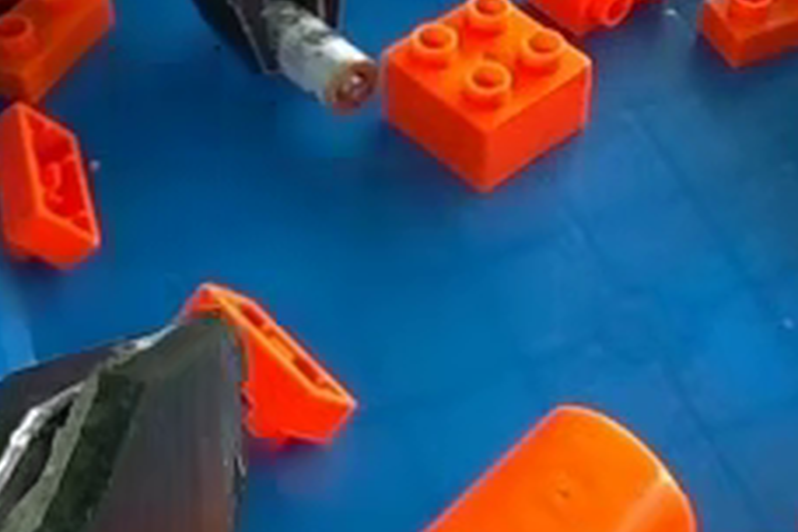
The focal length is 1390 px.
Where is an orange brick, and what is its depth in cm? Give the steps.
Pixel: (491, 89)
Edges: (424, 25), (548, 149)
Size in pixels = √((548 - 424)² + (149 - 25)²) = 175 px
Actual size ≈ 3.5 cm
Depth = focal length · actual size / size in pixels = 1390 · 3.5 / 175 = 27.8 cm
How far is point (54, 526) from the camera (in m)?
0.067
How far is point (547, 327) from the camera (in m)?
0.253
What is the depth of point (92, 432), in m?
0.074
